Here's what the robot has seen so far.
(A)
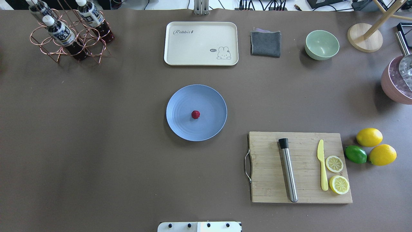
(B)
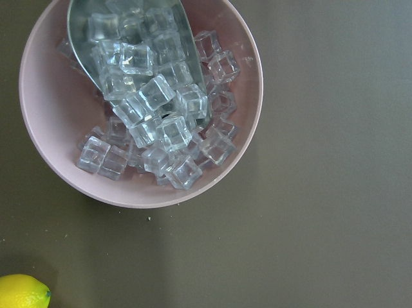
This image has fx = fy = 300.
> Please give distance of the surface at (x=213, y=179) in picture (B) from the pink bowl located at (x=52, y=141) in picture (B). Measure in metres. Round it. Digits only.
0.15
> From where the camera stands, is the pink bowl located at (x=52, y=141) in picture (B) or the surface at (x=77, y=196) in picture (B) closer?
pink bowl located at (x=52, y=141) in picture (B)
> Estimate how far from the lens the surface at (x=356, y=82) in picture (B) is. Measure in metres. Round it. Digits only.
0.34
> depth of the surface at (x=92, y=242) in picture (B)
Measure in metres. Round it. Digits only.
0.35
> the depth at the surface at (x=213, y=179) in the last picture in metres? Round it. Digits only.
0.25
